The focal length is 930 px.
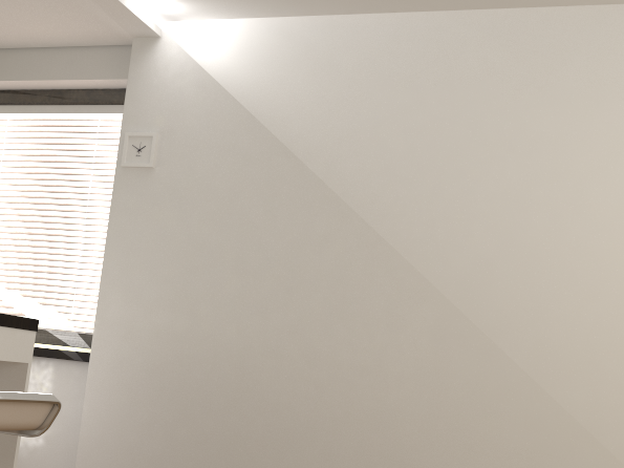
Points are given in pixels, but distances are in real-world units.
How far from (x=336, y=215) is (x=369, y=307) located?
1.51 ft

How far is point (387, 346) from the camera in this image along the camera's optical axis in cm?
416

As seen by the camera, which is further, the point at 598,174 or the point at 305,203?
the point at 305,203

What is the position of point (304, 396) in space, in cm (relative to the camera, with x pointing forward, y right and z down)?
(423, -4, 73)

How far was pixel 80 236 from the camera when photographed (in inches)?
199

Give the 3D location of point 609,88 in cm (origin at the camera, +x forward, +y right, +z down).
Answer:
(409, 128, -63)

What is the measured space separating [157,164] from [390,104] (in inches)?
47.5

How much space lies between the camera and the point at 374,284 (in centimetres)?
423

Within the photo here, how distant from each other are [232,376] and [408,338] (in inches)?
33.3

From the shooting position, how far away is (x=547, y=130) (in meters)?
4.13

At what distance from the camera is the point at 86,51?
5035mm

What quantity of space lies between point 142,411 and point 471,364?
1573 mm

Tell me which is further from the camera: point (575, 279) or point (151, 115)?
point (151, 115)

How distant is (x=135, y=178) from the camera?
15.3 ft

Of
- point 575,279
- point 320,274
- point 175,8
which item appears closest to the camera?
point 575,279

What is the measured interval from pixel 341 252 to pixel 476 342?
728 mm

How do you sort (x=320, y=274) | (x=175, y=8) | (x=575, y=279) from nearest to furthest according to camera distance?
(x=575, y=279) → (x=320, y=274) → (x=175, y=8)

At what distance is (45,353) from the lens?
4709 mm

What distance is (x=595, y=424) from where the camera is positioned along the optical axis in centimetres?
387

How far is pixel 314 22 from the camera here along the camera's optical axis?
4548mm

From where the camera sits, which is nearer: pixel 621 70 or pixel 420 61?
pixel 621 70

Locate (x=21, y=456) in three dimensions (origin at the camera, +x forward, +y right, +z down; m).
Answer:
(4.70, -1.49, 1.14)

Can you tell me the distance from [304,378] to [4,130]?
2429mm
